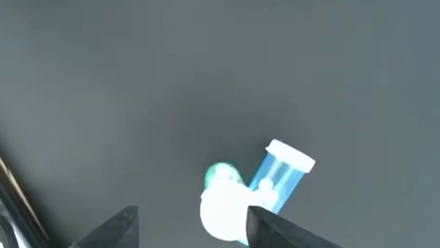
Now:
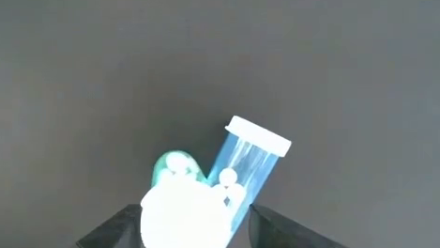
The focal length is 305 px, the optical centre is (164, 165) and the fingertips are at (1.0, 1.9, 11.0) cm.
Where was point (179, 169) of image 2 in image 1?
[224, 177]
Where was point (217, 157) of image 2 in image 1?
[258, 169]
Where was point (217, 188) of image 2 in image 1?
[256, 192]
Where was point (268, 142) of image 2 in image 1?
[297, 161]
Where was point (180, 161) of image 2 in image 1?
[225, 170]
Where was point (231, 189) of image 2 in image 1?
[267, 194]
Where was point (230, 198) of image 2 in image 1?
[266, 200]
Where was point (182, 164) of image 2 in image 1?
[227, 173]
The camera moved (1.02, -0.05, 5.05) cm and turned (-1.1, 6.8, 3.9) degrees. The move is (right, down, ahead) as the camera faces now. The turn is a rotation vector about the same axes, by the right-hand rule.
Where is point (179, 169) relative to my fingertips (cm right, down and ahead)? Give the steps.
In image 1: (224, 177)
Lens distortion: small
Corrected for the turn = (224, 177) rotated by (1.1, -6.8, -3.9) degrees = (188, 168)
Disparity in x = 188 - 179 = 9 px, too small to triangulate
Estimated depth ≈ 12.8 cm
Right of the camera = (x - centre x) · depth / focal length = (179 - 164) · 12.8 / 305 = 0.6 cm
Down from the camera = (y - centre y) · depth / focal length = (169 - 165) · 12.8 / 305 = 0.2 cm
From the fingertips = (right, down, depth) - fingertips = (0.6, 0.2, 12.8) - (1.0, 1.9, 11.0) = (-0.4, -1.7, 1.8) cm
Between the fingers? no
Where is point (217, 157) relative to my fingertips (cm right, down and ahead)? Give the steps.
In image 1: (258, 169)
Lens distortion: small
Corrected for the turn = (258, 169) rotated by (1.1, -6.8, -3.9) degrees = (219, 158)
Disparity in x = 219 - 217 = 2 px, too small to triangulate
Estimated depth ≈ 13.1 cm
Right of the camera = (x - centre x) · depth / focal length = (217 - 164) · 13.1 / 305 = 2.3 cm
Down from the camera = (y - centre y) · depth / focal length = (157 - 165) · 13.1 / 305 = -0.3 cm
From the fingertips = (right, down, depth) - fingertips = (2.3, -0.3, 13.1) - (1.0, 1.9, 11.0) = (1.3, -2.2, 2.1) cm
Between the fingers? no
